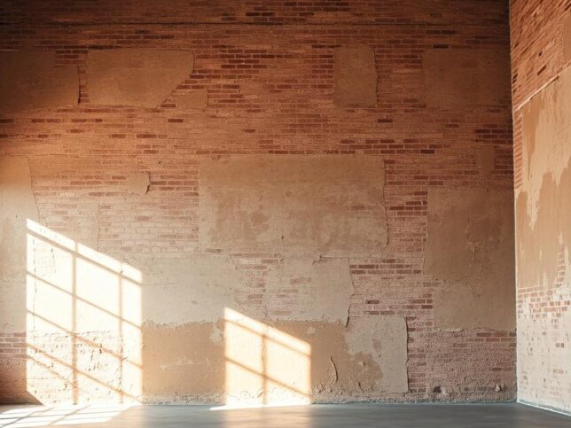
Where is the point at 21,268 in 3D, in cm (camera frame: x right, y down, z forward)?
(-342, 72, 1249)

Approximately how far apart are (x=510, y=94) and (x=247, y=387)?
5.22m

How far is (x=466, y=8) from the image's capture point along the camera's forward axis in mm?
13209

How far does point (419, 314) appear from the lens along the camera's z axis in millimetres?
12700

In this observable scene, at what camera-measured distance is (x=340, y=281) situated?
499 inches

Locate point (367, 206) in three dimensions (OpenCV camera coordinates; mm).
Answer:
(1072, -94, 12781)

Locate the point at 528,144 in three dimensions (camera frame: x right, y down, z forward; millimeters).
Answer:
(3050, -869, 12328)

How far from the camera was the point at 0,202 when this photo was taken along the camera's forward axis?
1261cm

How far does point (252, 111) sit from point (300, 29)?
1.29 m

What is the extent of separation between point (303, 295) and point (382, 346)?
1.21 meters

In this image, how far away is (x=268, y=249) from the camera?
1267 centimetres

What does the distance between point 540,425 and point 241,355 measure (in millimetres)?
4104

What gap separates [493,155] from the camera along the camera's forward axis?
512 inches

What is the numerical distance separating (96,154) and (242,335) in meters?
3.04

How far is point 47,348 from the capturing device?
12.4m

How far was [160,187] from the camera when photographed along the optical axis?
12.6m

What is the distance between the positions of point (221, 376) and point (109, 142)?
11.1 ft

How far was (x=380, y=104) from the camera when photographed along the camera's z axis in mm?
12941
